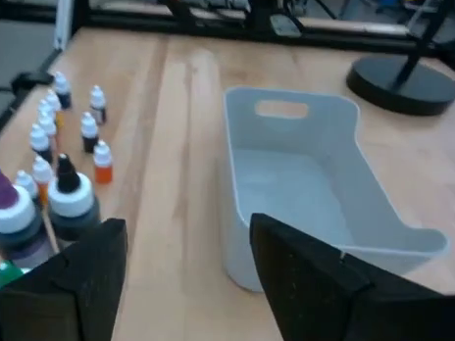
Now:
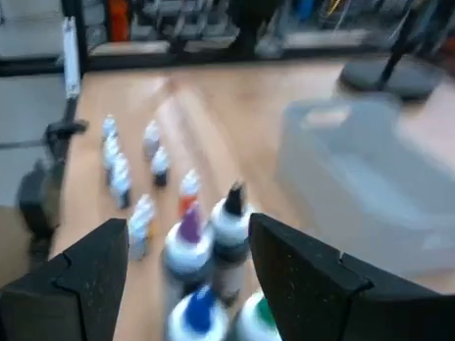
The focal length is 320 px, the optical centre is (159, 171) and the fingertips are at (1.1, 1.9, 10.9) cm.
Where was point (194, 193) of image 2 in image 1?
[107, 165]
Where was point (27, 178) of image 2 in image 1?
out of view
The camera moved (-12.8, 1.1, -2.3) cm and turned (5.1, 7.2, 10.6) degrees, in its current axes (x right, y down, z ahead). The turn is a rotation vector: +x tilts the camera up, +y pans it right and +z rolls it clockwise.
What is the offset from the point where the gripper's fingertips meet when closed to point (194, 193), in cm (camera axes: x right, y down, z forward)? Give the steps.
In image 1: (107, 165)
Lens distortion: small
Without the rotation = (107, 165) rotated by (-5.1, -7.2, -10.6) degrees = (67, 207)
Parallax in x = 67 − 194 = -127 px
Pixels from centre = 67 − 159 = -92 px
Depth = (focal length × move right − pixels from centre × move ahead) / parallax = (320 × (-12.8) − (-92) × (-2.3)) / (-127) = (-4096 − 211.6) / (-127) = -4307.6 / (-127) = 33.9 cm
Right of the camera = (x − centre x) × depth / focal length = (194 − 159) × 33.9 / 320 = 3.7 cm
Down from the camera = (y − centre y) × depth / focal length = (193 − 171) × 33.9 / 320 = 2.3 cm
From the fingertips = (right, down, depth) − fingertips = (3.7, 2.3, 33.9) − (1.1, 1.9, 10.9) = (2.6, 0.4, 23.0) cm
Would the fingertips close on that exact spot? no
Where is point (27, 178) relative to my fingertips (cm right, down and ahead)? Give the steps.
In image 1: out of view, so can't triangulate
Depth by eye ≈ 31.4 cm
Right of the camera = (x − centre x) × depth / focal length = (27 − 159) × 31.4 / 320 = -13.0 cm
Down from the camera = (y − centre y) × depth / focal length = (178 − 171) × 31.4 / 320 = 0.7 cm
From the fingertips = (right, down, depth) − fingertips = (-13.0, 0.7, 31.4) − (1.1, 1.9, 10.9) = (-14.1, -1.2, 20.5) cm
Would the fingertips close on that exact spot? no
